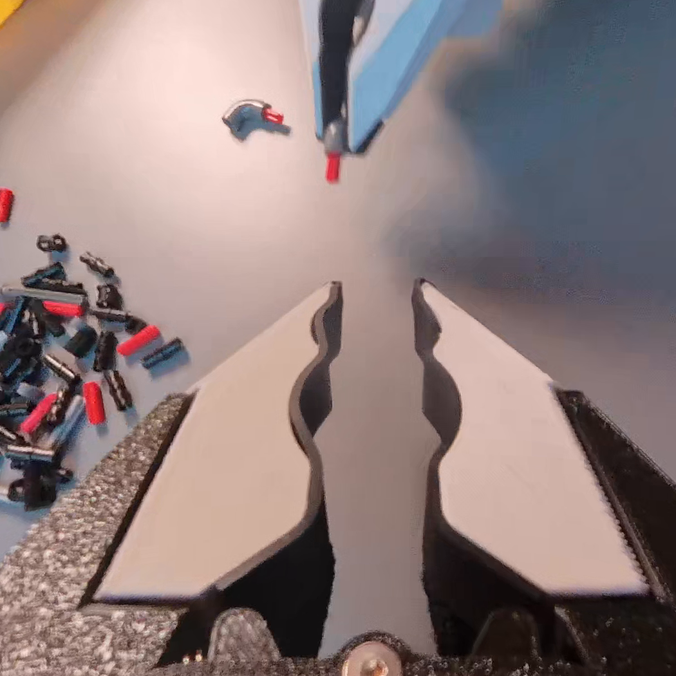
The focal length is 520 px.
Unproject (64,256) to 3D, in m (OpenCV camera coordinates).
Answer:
(-0.111, -0.033, 0.229)

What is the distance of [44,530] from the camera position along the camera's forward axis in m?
0.074

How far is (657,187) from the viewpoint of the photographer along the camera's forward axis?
0.588ft

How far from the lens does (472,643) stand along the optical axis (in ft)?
0.476

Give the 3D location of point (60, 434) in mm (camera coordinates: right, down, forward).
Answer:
(-96, 35, 194)

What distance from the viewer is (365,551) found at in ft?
0.528

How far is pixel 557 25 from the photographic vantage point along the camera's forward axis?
0.703ft

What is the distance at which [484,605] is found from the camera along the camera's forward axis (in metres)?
0.070

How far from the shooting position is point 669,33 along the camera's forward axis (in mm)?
200

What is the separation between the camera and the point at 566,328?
170mm

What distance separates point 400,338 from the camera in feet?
0.600
